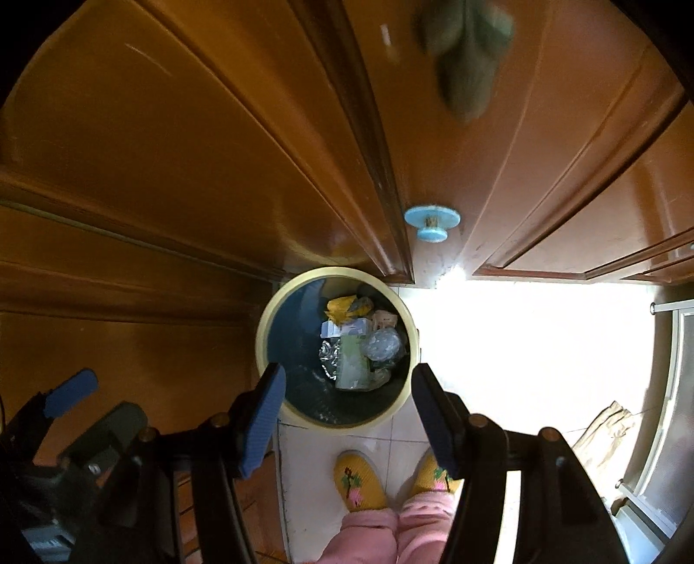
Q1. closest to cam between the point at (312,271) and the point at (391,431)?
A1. point at (312,271)

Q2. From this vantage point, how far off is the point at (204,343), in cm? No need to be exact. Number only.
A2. 38

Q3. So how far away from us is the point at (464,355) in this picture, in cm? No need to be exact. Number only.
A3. 52

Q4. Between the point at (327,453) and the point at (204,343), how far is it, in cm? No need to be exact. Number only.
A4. 41

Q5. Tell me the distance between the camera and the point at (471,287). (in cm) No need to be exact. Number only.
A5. 52

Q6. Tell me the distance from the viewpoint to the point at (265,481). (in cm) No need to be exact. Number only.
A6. 50

